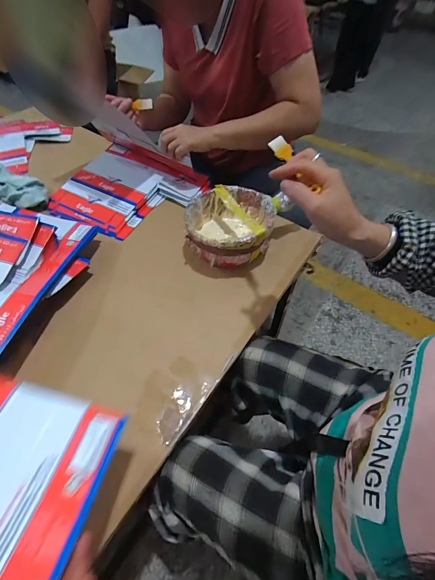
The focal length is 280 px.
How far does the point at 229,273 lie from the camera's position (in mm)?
641

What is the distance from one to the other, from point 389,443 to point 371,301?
149.2 cm

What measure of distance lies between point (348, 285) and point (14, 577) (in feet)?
5.322

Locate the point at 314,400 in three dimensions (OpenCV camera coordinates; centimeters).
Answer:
(16.8, 19.2, 48.7)

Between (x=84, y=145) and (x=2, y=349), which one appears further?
(x=84, y=145)

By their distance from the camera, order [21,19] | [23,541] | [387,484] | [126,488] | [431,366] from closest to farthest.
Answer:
[387,484]
[431,366]
[23,541]
[126,488]
[21,19]

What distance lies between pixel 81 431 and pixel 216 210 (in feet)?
1.751

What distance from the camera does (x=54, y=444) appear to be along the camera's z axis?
329mm

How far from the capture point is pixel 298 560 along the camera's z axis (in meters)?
0.359

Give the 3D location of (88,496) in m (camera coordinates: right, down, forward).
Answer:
(-0.137, 0.219, 0.298)

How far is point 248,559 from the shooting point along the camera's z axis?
0.370 meters

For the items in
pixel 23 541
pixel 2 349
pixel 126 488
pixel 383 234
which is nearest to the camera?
pixel 23 541

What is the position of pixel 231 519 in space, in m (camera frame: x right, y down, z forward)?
(0.019, 0.312, 0.381)

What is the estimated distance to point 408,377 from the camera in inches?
9.54

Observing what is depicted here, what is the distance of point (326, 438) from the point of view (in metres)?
0.402

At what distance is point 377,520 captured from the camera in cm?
18.5

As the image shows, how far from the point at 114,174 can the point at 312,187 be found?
74.8 centimetres

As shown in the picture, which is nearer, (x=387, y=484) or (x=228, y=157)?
(x=387, y=484)

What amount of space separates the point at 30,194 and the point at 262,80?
676mm

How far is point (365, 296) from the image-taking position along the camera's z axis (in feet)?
5.053

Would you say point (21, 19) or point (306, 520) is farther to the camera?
point (21, 19)

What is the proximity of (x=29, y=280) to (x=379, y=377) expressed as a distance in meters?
0.666

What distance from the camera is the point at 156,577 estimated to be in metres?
0.857
